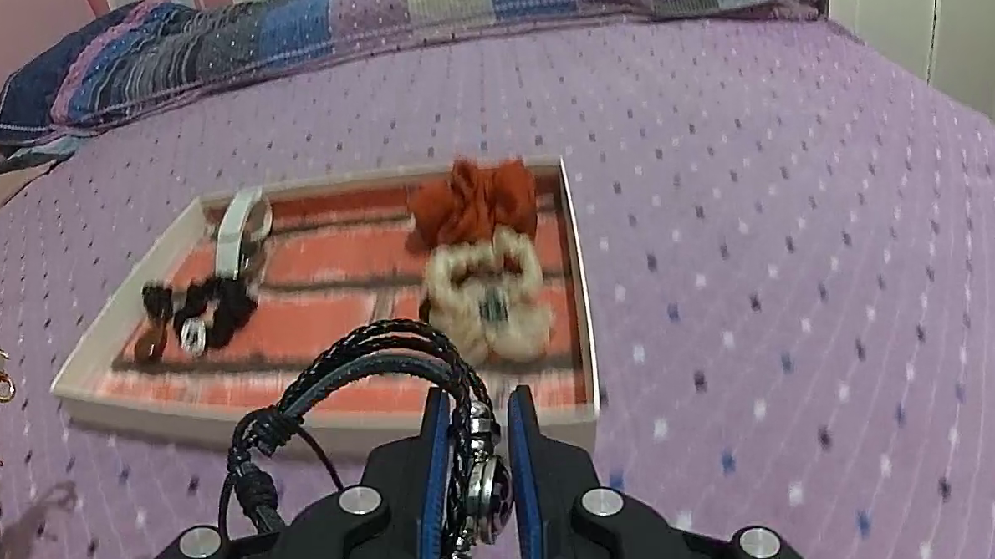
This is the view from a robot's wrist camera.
1. Left or right: which way does the cream scrunchie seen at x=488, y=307 travel to reach the purple bed cover seen at x=864, y=322 in this shot?
Right
2. Quick check: is the cream scrunchie too wide for fingers that open to 100 millimeters? Yes or no?
No
